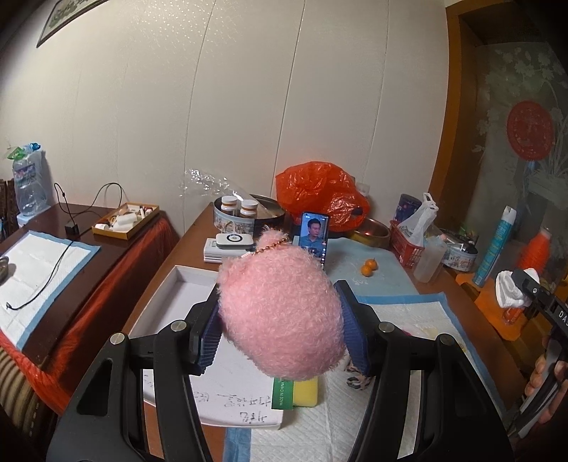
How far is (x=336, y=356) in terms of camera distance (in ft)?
0.282

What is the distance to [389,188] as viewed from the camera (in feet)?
3.040

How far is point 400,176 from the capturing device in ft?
2.953

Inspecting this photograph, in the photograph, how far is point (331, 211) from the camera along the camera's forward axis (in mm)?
710

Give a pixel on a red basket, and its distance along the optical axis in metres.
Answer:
(407,245), 0.652 metres

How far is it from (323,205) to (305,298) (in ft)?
2.128

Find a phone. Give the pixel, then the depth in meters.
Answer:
[314, 235], 0.543 meters

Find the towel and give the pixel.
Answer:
[511,293]

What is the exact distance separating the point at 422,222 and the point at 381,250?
188mm

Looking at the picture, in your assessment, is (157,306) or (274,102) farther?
(274,102)

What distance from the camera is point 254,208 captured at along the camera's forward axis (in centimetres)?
68.9

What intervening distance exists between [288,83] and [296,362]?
2.993ft

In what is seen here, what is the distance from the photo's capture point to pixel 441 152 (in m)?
0.815

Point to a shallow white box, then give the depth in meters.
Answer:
[167, 302], 0.391 meters

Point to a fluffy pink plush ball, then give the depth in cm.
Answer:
(280, 313), 8.5 cm

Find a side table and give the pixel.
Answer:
(49, 223)

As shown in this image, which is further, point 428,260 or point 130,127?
point 130,127

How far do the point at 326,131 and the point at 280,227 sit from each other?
44.0 cm

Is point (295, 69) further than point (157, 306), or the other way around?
point (295, 69)

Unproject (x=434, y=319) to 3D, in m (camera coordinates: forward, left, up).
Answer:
(0.445, -0.410, -0.234)

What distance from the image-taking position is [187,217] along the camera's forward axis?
0.961m

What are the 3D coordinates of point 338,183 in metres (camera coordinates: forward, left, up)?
(0.687, -0.188, 0.160)

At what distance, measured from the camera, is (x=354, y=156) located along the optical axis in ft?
2.835
